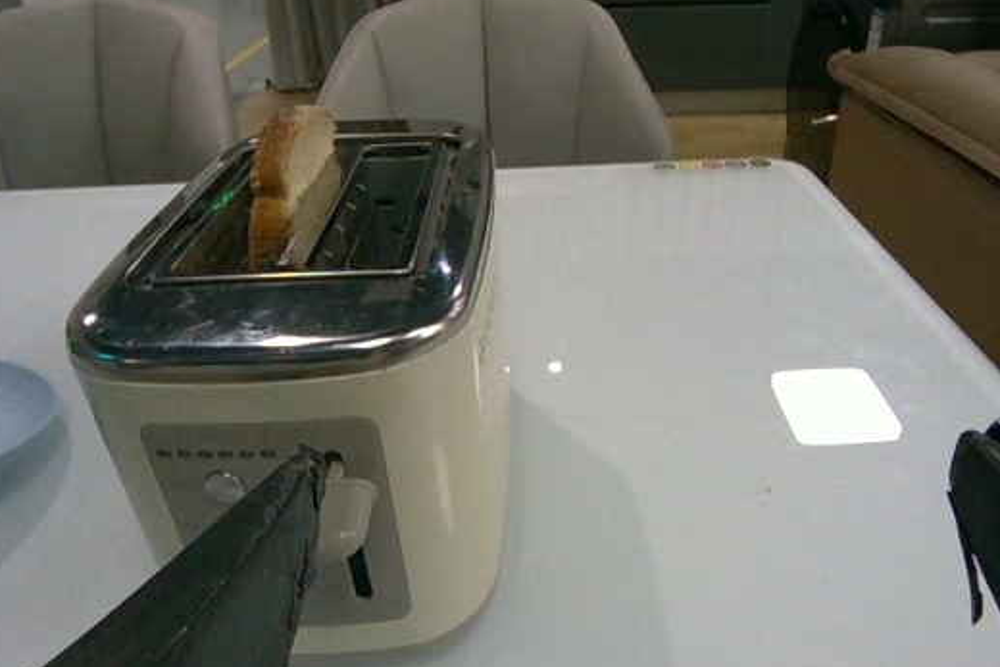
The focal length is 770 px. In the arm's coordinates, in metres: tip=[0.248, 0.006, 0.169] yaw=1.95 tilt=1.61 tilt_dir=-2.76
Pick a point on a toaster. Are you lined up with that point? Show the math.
Toaster: pixel (291, 393)
Spot straight below the gripper: below the image
Error right in the image: about -0.096 m
Error up in the image: about 0.133 m
Image right, in the arm's axes = (cos(yaw), sin(yaw)) = (cos(1.95), sin(1.95)) = (-0.370, 0.929)
Image up, in the arm's axes = (-sin(yaw), cos(yaw)) = (-0.929, -0.370)
Move = error right * image right + error up * image up = -0.096 * (-0.370, 0.929) + 0.133 * (-0.929, -0.370) = (-0.088, -0.138) m
New position = tip + move = (0.248, 0.006) + (-0.088, -0.138) = (0.160, -0.132) m
Length of the move = sqrt((-0.088)^2 + (-0.138)^2) = 0.164 m
Lined up (within 0.02 m)? 0.164 >= 0.02, so no
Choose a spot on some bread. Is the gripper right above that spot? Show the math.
Bread: pixel (287, 172)
Spot straight below the gripper: below the image
Error right in the image: about -0.121 m
Error up in the image: about 0.239 m
Image right, in the arm's axes = (cos(yaw), sin(yaw)) = (cos(1.95), sin(1.95)) = (-0.370, 0.929)
Image up, in the arm's axes = (-sin(yaw), cos(yaw)) = (-0.929, -0.370)
Move = error right * image right + error up * image up = -0.121 * (-0.370, 0.929) + 0.239 * (-0.929, -0.370) = (-0.177, -0.201) m
New position = tip + move = (0.248, 0.006) + (-0.177, -0.201) = (0.071, -0.195) m
Length of the move = sqrt((-0.177)^2 + (-0.201)^2) = 0.268 m
Lined up (within 0.02 m)? 0.268 >= 0.02, so no
